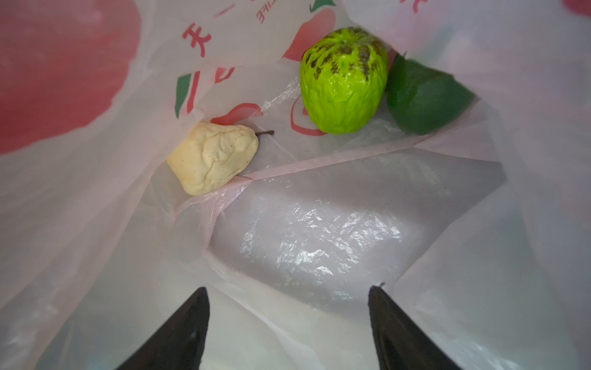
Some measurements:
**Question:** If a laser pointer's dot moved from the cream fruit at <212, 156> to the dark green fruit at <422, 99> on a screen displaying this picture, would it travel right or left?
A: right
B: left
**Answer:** A

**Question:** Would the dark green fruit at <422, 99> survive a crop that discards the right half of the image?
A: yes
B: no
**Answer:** B

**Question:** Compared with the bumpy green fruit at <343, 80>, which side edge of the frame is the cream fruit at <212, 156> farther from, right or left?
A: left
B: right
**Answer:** B

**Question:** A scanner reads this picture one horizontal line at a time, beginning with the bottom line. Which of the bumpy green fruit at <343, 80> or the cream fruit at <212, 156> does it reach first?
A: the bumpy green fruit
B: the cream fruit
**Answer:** B

